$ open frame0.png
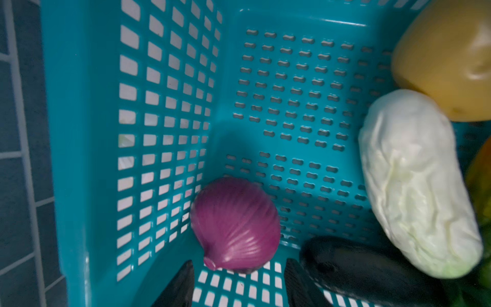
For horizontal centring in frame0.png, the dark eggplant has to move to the left.
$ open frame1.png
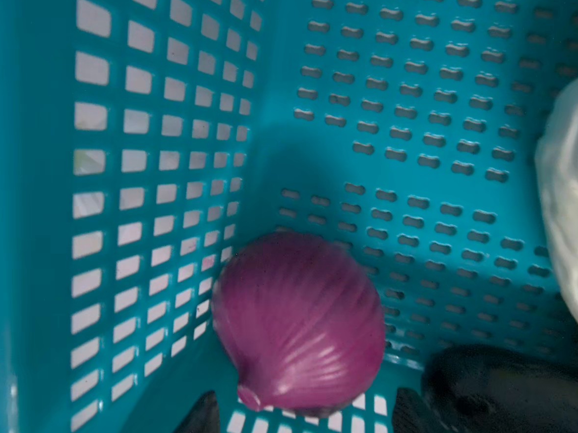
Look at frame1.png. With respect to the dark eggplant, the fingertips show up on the left side of the frame.
